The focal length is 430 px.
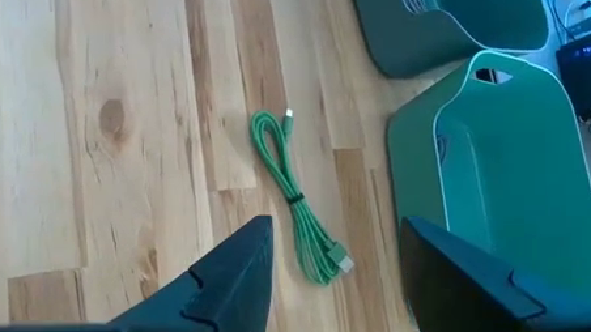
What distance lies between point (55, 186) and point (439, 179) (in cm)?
30.3

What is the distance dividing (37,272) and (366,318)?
0.27 m

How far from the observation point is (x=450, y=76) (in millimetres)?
378

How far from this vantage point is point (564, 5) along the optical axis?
2758 millimetres

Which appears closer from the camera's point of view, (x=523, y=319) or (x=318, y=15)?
(x=523, y=319)

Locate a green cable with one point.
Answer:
(297,198)

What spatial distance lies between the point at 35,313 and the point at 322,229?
22.1 centimetres

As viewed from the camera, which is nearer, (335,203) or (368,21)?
(335,203)

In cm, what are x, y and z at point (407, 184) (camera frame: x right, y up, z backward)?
(11.1, -1.9, -42.1)

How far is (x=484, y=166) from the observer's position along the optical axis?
20.54 inches

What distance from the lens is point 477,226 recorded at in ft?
1.66

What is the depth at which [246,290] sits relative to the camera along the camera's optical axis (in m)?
0.07

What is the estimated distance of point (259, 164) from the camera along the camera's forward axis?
36.9 centimetres

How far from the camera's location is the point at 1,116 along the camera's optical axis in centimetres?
27.3

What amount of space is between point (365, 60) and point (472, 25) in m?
0.18

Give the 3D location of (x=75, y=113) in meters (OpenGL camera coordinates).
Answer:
(-0.155, 0.037, -0.298)

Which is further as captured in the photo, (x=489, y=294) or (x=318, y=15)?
(x=318, y=15)

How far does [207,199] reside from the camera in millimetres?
338
